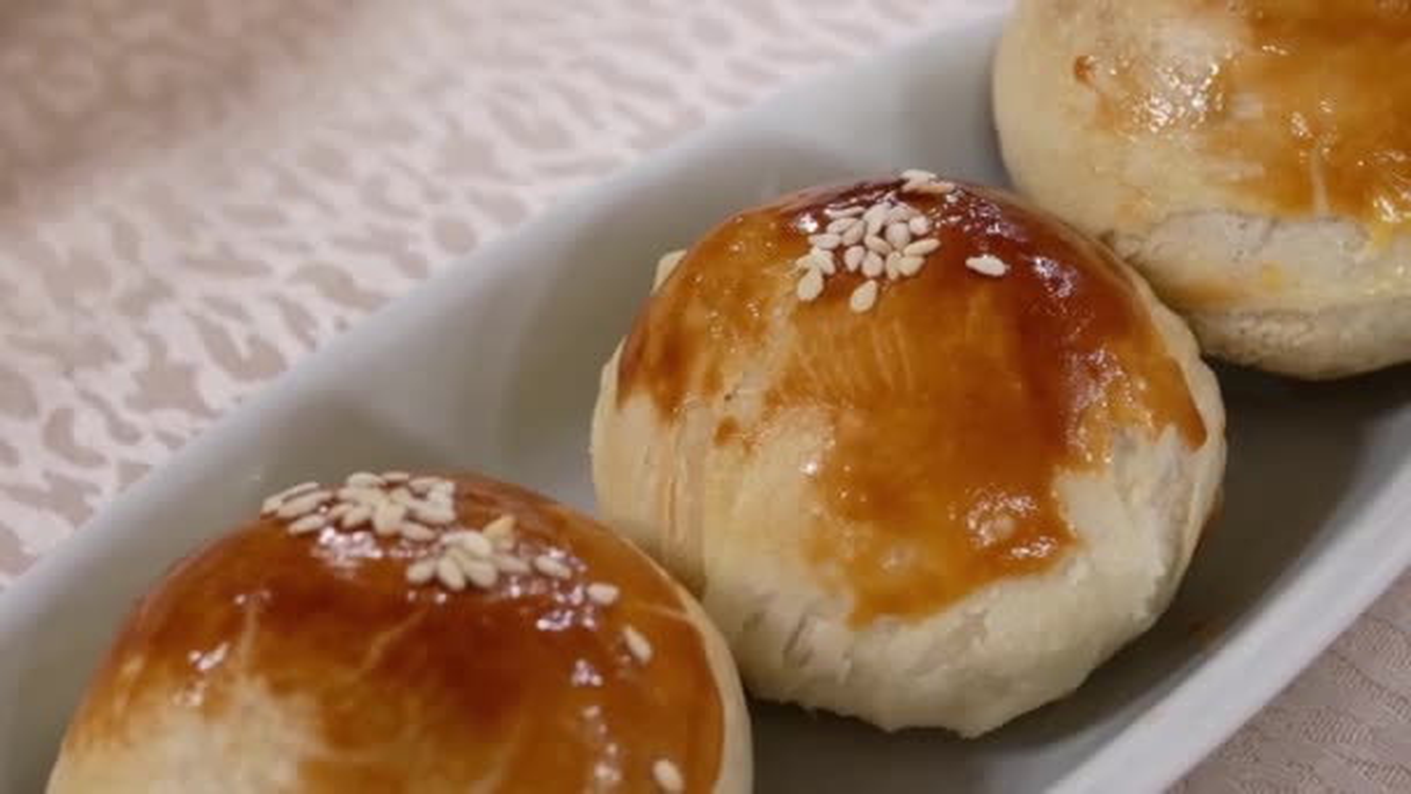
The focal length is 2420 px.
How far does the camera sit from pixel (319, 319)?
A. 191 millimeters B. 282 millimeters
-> B.
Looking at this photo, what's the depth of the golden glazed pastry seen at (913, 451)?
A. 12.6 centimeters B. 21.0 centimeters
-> B.
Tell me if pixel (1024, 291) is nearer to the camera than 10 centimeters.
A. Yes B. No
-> B.
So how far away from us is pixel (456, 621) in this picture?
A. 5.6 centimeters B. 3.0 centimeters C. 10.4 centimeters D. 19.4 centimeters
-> D.
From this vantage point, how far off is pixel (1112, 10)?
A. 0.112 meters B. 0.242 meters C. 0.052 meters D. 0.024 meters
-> B.
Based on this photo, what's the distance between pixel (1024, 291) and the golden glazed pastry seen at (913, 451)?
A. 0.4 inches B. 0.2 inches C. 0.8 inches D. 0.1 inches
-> C.
